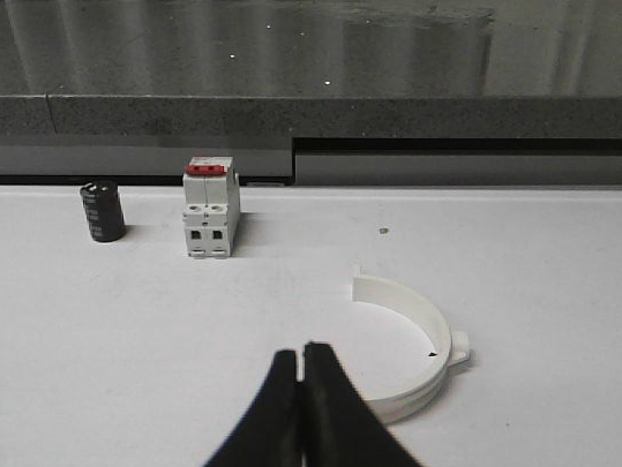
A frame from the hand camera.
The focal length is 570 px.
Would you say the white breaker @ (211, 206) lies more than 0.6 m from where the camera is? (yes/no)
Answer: no
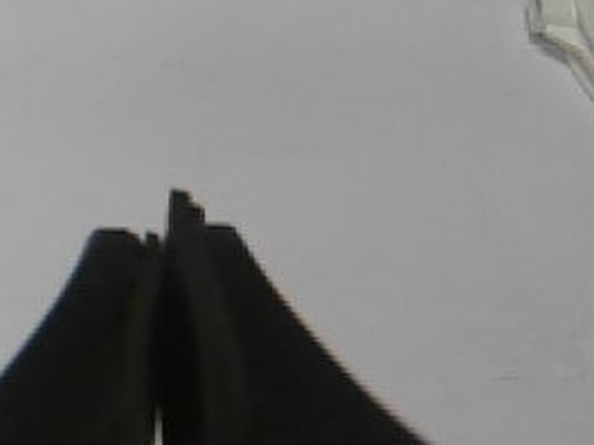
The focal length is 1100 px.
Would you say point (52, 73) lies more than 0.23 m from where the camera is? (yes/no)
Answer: yes
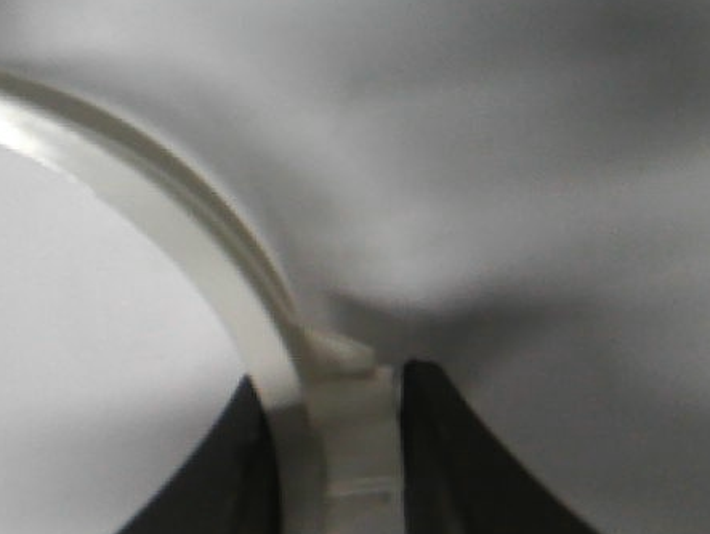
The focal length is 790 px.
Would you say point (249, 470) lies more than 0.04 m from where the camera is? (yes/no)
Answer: yes
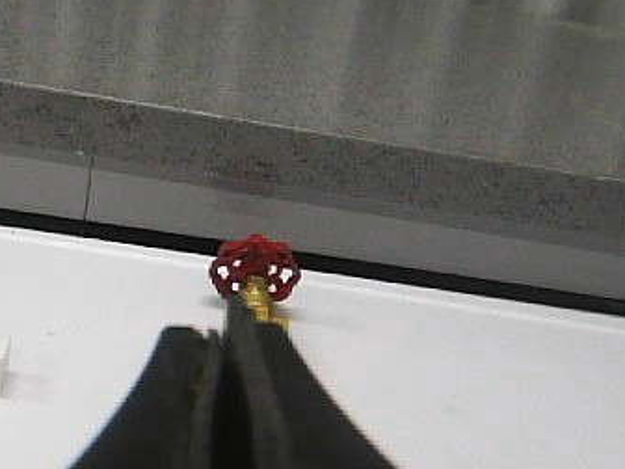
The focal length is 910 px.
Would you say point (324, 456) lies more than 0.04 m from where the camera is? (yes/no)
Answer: yes
